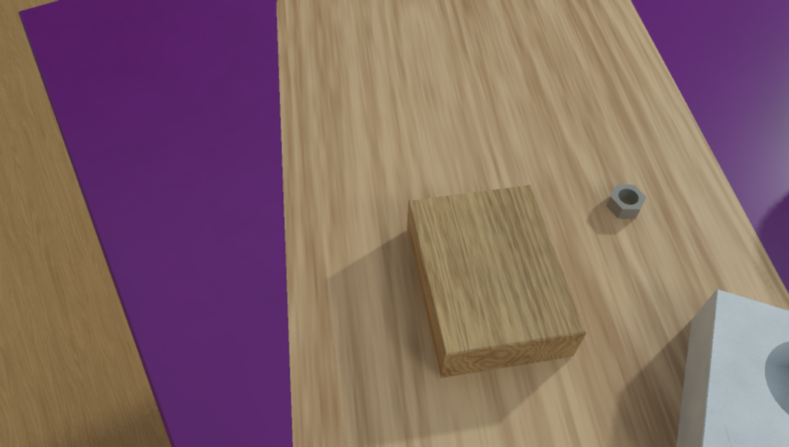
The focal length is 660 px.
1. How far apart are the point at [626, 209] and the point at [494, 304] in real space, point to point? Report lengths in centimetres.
12.0
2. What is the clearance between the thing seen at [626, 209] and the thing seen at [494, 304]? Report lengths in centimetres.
5.4
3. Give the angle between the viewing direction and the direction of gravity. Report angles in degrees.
35
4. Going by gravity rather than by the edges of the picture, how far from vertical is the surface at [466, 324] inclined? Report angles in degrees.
90
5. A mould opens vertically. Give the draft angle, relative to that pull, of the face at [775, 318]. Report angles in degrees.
90
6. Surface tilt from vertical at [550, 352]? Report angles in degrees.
0
